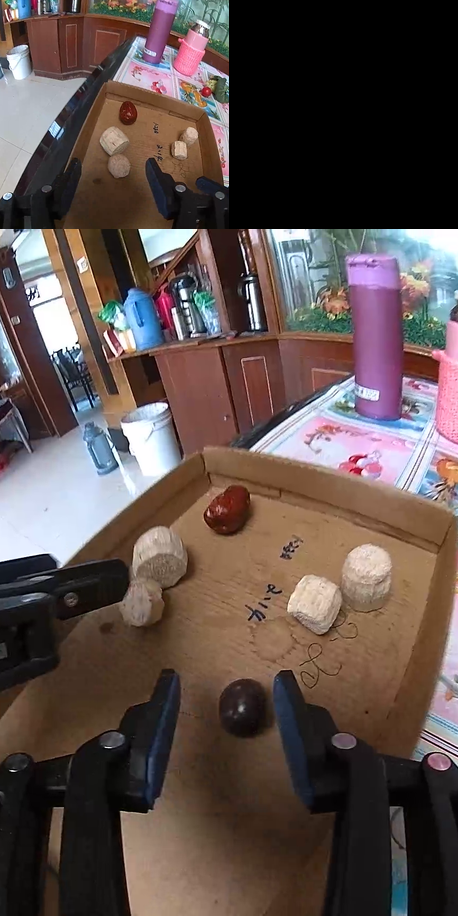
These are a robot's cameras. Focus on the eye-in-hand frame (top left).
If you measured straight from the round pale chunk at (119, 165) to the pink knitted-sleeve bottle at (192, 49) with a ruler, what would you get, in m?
Somewhere around 0.379 m.
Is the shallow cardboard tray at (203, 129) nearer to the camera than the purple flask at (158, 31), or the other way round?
Looks like the shallow cardboard tray.
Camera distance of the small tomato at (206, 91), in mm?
The depth is 331 mm.
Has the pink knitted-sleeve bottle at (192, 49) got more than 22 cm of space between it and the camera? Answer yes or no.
yes
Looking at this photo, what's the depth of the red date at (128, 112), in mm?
It's 218 mm away.
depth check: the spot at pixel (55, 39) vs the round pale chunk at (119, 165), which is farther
That would be the spot at pixel (55, 39).
